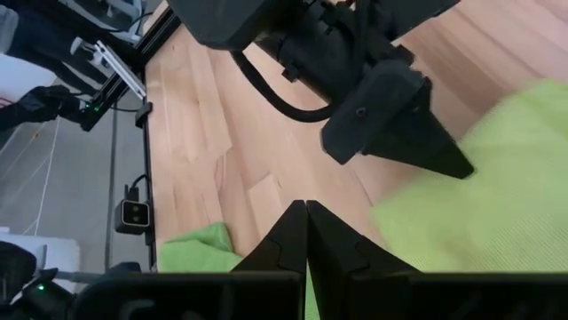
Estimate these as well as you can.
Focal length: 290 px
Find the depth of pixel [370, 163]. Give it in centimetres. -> 28.5cm
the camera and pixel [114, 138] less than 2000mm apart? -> no
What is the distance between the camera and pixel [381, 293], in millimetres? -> 46mm
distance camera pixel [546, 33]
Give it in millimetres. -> 232mm
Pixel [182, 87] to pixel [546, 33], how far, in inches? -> 20.8in
